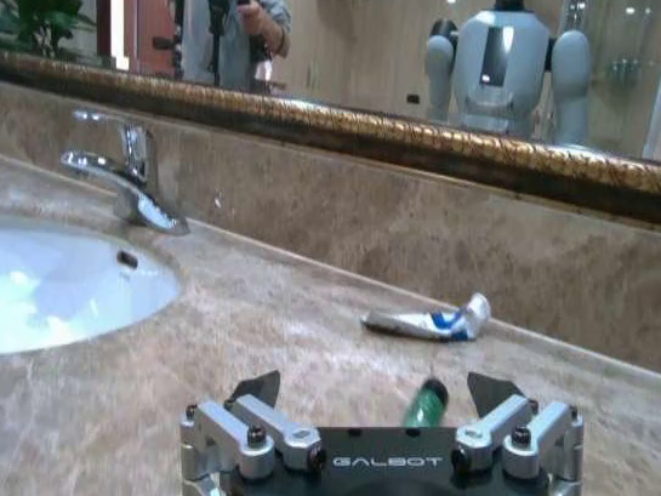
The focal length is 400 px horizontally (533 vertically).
**Question:** What is the distance between the camera and pixel (617, 198)? Reply in plain English.
**Answer:** Its depth is about 17.0 inches.

**Question:** At what distance from the camera does pixel (343, 189) appear? Reply in plain English.
**Answer:** 23.0 inches.

**Question:** Where along the depth axis is pixel (309, 63), counting from the camera? Reply in plain English.
**Answer:** It's 102.1 inches away.

**Question:** So which is further, pixel (630, 269) or pixel (341, 169)? Reply in plain English.
**Answer:** It's pixel (341, 169).

